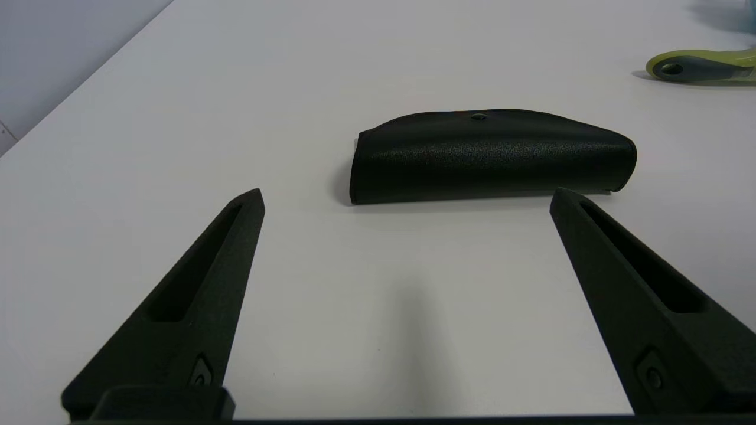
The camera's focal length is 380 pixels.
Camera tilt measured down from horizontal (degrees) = 46
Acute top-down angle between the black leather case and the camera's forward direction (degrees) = 87
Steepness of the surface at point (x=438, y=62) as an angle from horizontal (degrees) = 0
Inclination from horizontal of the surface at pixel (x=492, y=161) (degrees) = 48
